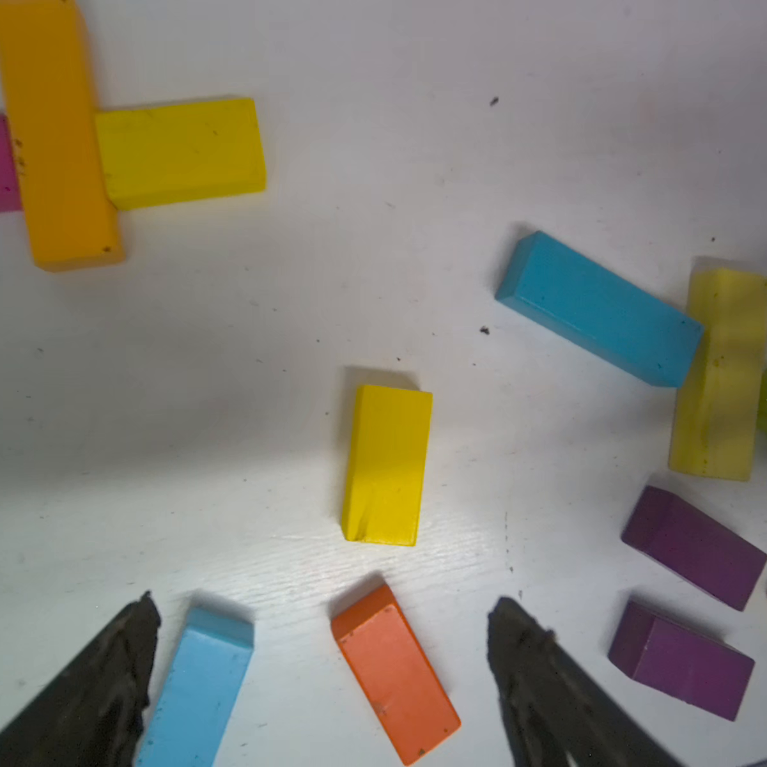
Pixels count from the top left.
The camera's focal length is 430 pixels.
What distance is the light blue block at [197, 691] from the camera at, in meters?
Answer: 0.168
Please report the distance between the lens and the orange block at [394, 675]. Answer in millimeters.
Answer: 179
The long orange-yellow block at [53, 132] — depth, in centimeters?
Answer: 15.8
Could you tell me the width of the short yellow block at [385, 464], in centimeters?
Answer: 3.2
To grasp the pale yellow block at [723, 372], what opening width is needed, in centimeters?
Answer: 3.2
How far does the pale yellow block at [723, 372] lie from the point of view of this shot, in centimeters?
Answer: 19.5
